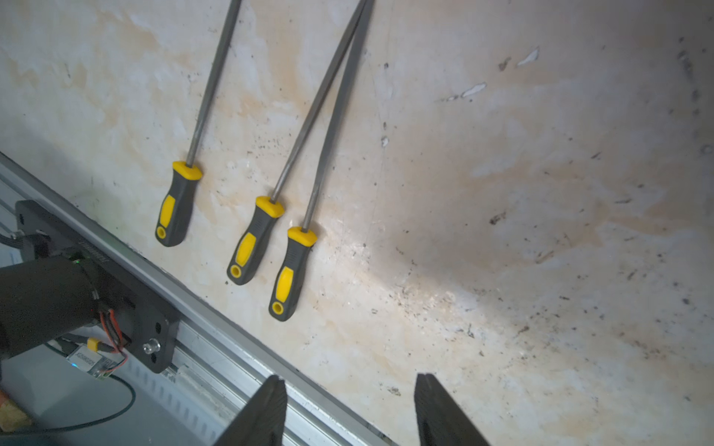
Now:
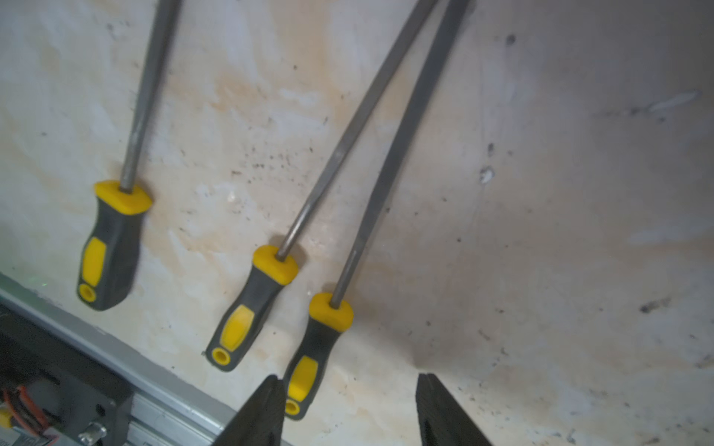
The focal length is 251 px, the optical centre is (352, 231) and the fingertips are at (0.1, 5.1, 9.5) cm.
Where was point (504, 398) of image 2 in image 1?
[420, 302]
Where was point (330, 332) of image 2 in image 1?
[302, 247]
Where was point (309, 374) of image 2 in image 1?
[288, 280]
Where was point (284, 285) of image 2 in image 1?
[275, 220]
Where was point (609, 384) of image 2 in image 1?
[485, 282]
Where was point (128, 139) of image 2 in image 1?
[192, 136]
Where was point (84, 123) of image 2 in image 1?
[170, 130]
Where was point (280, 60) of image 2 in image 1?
[273, 86]
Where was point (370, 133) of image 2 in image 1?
[320, 122]
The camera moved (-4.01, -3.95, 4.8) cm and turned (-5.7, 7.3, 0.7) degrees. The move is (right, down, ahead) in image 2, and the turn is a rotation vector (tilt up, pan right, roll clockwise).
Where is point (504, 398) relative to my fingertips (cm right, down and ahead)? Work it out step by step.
Same point in image 1: (420, 302)
Lens distortion: small
Corrected for the turn = (420, 302) rotated by (5.7, -7.3, -0.7) degrees = (386, 274)
Disparity in y = 274 - 398 = -124 px
Pixels from centre = 274 - 231 = 43 px
Depth = (focal length * move down - pixels from centre * move ahead) / disparity = (251 * (-3.95) - 43 * 4.8) / (-124) = (-991.45 - 206.4) / (-124) = -1197.85 / (-124) = 9.7 cm
Right of the camera: about 5.9 cm
Down from the camera: about 6.0 cm
From the fingertips = (right, down, depth) - fingertips = (5.9, 6.0, 9.7) - (0.1, 5.1, 9.5) = (5.8, 0.9, 0.2) cm
Would closing now pinch that exact spot? no
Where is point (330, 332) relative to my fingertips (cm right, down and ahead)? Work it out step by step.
Same point in image 1: (302, 247)
Lens distortion: small
Corrected for the turn = (302, 247) rotated by (5.7, -7.3, -0.7) degrees = (268, 223)
Disparity in y = 223 - 332 = -109 px
Pixels from centre = 223 - 231 = -8 px
Depth = (focal length * move down - pixels from centre * move ahead) / disparity = (251 * (-3.95) - (-8) * 4.8) / (-109) = (-991.45 - (-38.4)) / (-109) = -953.05 / (-109) = 8.7 cm
Right of the camera: about -0.8 cm
Down from the camera: about 3.3 cm
From the fingertips = (right, down, depth) - fingertips = (-0.8, 3.3, 8.7) - (0.1, 5.1, 9.5) = (-0.9, -1.8, -0.8) cm
Would closing now pinch that exact spot? no
